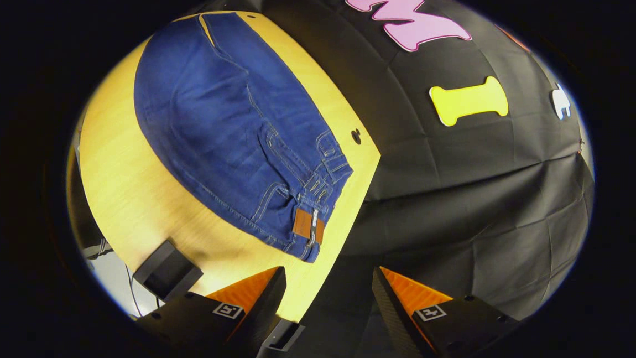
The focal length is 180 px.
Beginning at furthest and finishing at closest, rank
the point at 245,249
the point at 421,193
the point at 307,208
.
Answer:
the point at 421,193 > the point at 307,208 > the point at 245,249

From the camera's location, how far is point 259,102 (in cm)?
30.0

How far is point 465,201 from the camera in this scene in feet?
1.758

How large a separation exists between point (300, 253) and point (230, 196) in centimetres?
15.8

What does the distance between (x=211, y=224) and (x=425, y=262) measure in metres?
0.710

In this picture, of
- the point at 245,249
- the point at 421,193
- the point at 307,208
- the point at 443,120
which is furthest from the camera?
the point at 421,193

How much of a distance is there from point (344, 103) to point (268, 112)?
0.362 m

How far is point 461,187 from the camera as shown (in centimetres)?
56.8

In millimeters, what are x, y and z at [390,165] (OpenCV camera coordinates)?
(303, -69, 695)

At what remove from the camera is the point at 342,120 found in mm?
534

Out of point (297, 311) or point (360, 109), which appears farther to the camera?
point (360, 109)

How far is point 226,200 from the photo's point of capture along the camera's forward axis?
222mm

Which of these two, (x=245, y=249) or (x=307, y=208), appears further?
(x=307, y=208)

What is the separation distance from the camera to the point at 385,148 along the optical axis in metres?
0.658

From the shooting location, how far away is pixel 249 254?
225 millimetres

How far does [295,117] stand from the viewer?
0.367 metres

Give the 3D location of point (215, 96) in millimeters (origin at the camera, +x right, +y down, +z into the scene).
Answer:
(-176, -164, 235)

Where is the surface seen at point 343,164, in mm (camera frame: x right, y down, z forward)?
(66, -42, 450)

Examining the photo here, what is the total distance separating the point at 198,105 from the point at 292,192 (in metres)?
0.234

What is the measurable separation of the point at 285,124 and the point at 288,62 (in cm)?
28.2

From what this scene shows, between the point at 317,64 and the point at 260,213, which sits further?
the point at 317,64

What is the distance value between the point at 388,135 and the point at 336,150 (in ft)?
0.950

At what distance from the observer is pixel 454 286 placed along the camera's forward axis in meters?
0.404
